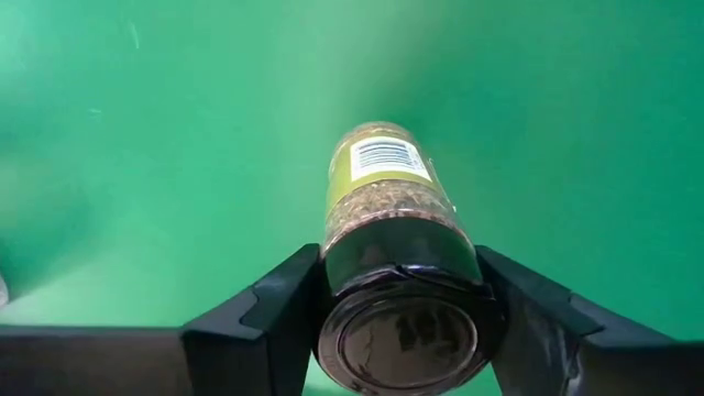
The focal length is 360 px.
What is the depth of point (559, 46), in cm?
17.0
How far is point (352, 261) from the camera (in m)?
0.077
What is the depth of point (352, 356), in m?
0.077
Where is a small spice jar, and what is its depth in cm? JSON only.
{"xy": [409, 339], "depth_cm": 7.5}
